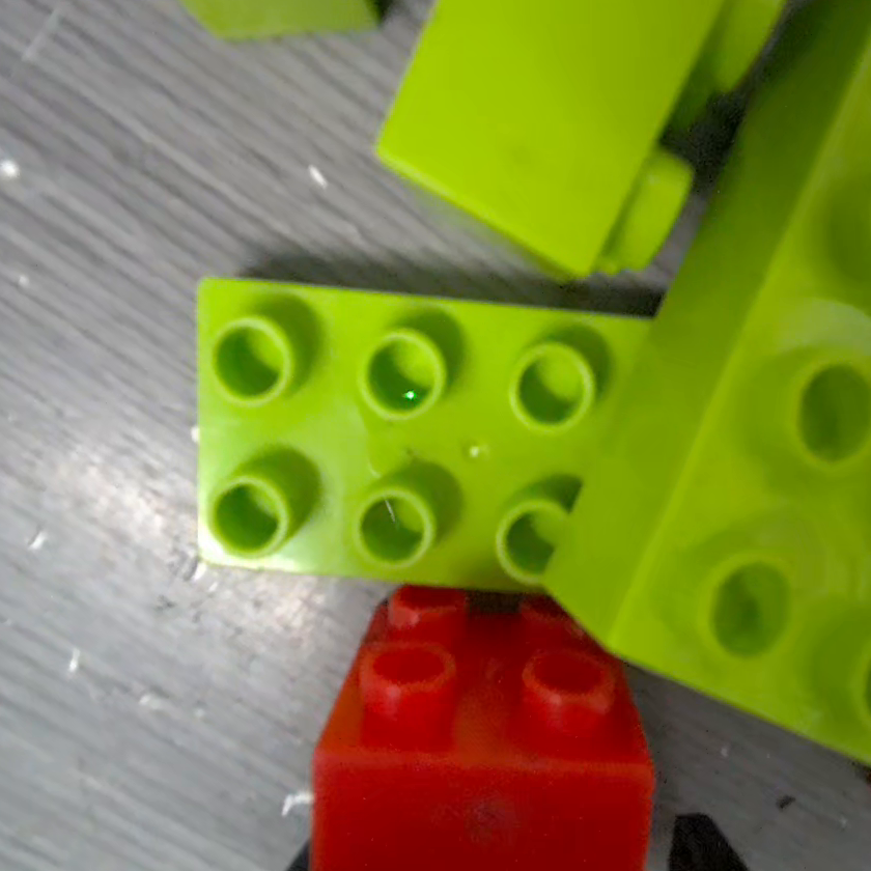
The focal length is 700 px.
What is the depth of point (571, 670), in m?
0.072
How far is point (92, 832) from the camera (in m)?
0.100
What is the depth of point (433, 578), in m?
0.080
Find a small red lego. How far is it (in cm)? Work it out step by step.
Pixel: (483, 847)
Edges: (311, 829), (650, 829)
Size in the image = 650 − 311 = 339 px
True size ≈ 3.1 cm
Depth = focal length × true size ÷ size in the image = 700 × 3.1 ÷ 339 = 6.4 cm
